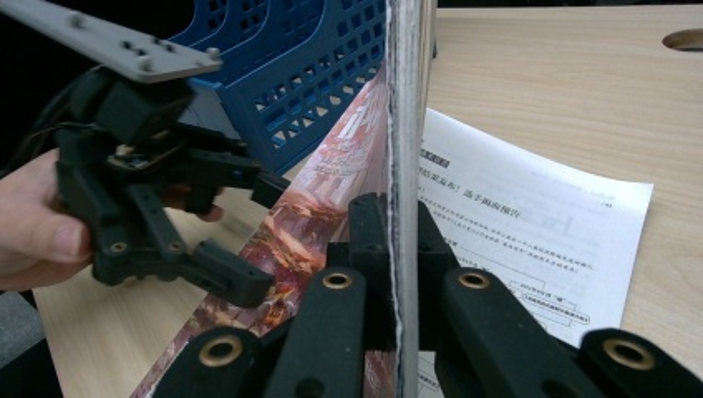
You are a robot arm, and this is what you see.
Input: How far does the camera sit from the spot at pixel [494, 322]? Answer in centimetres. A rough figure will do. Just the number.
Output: 6
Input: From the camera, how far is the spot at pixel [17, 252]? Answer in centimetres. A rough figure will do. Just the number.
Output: 18
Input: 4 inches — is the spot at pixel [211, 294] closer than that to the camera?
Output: No
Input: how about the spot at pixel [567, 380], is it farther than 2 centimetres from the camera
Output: Yes
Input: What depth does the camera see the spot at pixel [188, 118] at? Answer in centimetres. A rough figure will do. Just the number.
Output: 35
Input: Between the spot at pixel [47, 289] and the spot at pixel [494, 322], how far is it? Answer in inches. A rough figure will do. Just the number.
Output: 14
